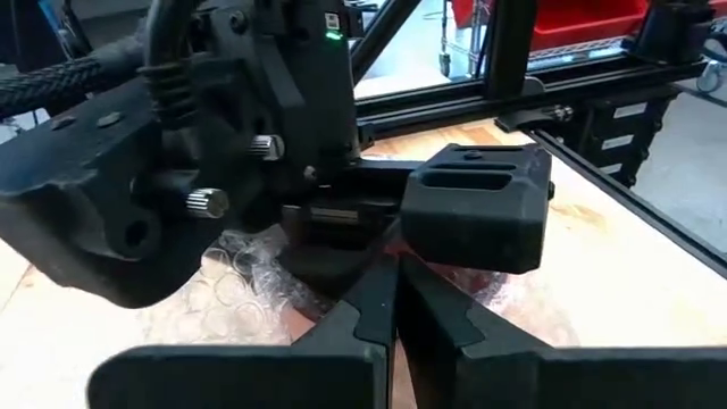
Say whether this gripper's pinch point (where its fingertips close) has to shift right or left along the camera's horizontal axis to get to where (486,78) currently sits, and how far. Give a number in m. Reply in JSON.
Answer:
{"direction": "right", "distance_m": 0.123}

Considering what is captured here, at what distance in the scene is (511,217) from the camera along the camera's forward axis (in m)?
0.089

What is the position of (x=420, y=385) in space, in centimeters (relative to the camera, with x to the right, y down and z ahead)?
(1.2, 3.9, 8.1)

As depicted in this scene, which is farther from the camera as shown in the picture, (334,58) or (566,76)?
(566,76)

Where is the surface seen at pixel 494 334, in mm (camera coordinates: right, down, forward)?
(21, 21, 61)

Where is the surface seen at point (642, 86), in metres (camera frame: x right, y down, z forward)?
(0.334, -0.148, 0.440)

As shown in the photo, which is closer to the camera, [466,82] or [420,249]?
[420,249]

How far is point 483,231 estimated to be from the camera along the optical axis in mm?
92

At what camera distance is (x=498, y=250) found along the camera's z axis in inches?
3.69

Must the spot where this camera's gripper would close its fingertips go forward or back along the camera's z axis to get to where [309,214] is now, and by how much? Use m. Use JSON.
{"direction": "forward", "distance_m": 0.028}

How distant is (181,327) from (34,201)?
0.536ft

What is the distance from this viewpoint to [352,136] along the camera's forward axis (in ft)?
0.467

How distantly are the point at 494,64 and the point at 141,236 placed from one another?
395mm

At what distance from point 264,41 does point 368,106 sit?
1.020 feet

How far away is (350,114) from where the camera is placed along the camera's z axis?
0.456 ft

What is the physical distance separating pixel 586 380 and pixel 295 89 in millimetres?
111

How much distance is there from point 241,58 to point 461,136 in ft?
1.005

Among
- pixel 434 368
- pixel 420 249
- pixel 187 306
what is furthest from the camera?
pixel 187 306

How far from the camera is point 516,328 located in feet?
0.210

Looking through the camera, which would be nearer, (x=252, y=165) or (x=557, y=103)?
(x=252, y=165)

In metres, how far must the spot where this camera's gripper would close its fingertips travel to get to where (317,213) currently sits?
0.043

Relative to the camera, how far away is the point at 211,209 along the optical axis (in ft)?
0.314

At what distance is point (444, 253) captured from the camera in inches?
3.97

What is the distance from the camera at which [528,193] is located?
0.309 ft

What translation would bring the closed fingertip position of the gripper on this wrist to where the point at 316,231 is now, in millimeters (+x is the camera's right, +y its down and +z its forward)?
(-29, -11, 31)

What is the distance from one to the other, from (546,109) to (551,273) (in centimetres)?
25.3

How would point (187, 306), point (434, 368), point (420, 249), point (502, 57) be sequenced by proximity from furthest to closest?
point (502, 57) > point (187, 306) > point (420, 249) > point (434, 368)
